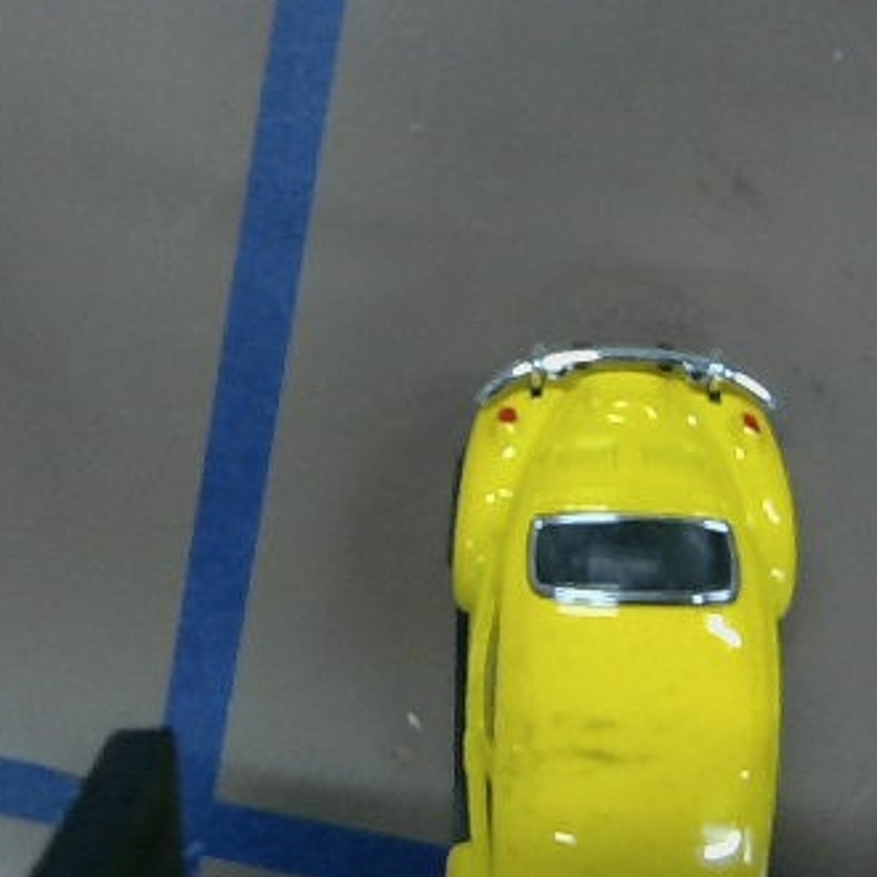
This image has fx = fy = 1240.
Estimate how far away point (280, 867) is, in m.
0.196
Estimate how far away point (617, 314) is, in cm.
18.3
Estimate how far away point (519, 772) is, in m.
0.153
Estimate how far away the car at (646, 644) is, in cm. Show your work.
Physical size: about 4.2 cm
Edge pixels: (459, 642), (778, 647)
Size in pixels = sqrt((778 - 459)^2 + (647 - 642)^2) = 319 px
Distance from the camera = focal length * physical size / size in pixels = 1240 * 4.2 / 319 = 16.3 cm
